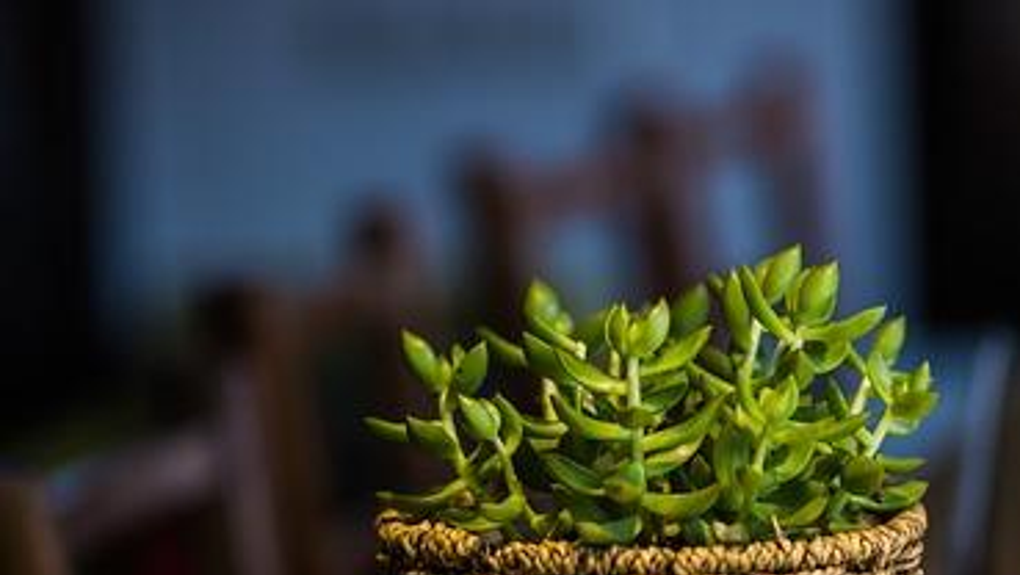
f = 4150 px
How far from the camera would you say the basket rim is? 104.5 cm
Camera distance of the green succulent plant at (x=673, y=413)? 108.0 cm
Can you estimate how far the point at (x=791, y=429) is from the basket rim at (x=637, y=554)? 5.0 cm
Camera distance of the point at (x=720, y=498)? 105.5 cm
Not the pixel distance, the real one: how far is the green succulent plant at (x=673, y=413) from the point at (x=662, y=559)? 5.5 cm
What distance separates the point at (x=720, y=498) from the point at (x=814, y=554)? 3.0 cm
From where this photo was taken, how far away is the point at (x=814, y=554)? 104.4 cm
